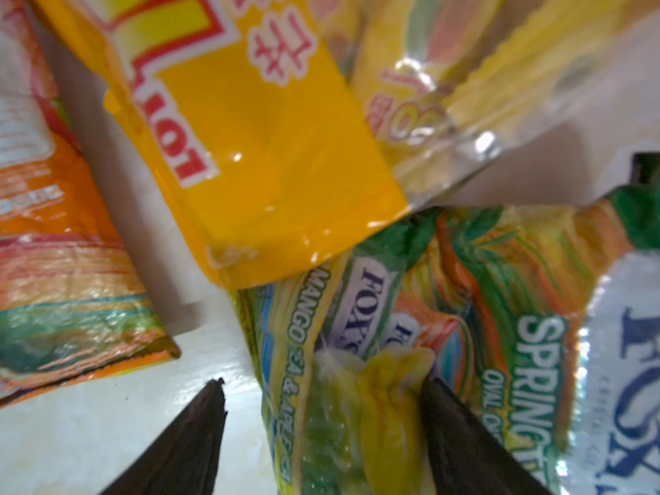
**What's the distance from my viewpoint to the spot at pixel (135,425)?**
120 millimetres.

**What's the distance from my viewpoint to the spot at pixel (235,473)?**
124 millimetres.

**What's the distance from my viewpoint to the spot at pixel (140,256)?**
109 millimetres.

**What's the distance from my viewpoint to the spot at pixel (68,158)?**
85 millimetres.

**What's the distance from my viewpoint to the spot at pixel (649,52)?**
103 millimetres.

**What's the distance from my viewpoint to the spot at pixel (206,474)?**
83 millimetres.

